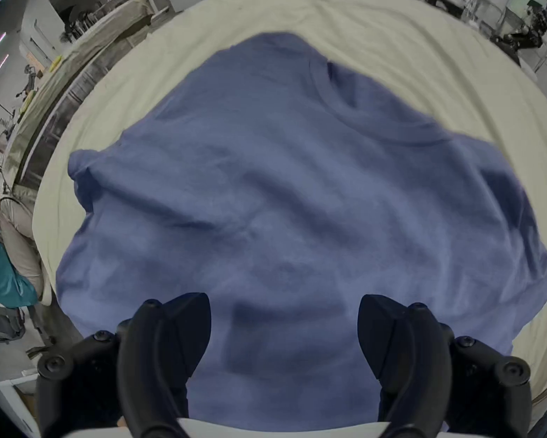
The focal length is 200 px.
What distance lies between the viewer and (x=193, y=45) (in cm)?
22.4

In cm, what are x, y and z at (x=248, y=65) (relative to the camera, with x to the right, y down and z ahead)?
(-3.3, -18.5, 19.2)

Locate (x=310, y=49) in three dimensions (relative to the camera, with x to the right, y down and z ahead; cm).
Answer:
(4.3, -21.2, 18.6)

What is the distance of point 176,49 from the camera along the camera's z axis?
0.232 metres

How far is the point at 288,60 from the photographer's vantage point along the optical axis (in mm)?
186

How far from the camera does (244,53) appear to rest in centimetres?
19.7

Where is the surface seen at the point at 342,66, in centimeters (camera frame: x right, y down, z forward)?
(7.6, -17.3, 17.3)

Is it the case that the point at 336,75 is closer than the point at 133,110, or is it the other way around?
the point at 336,75

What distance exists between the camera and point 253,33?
21.3cm

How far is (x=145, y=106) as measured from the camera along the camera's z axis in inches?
8.17

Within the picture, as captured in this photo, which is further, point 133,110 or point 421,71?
point 133,110

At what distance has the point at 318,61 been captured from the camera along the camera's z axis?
0.180 m

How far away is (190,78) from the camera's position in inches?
7.80

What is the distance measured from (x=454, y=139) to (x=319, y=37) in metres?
0.223

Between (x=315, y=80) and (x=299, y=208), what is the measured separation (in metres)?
0.142

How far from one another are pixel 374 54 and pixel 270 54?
13.8 cm

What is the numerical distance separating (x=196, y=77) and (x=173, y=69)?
65mm

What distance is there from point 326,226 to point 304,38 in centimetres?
25.6

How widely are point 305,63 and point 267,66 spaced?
4.6cm

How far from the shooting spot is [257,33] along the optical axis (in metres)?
0.209
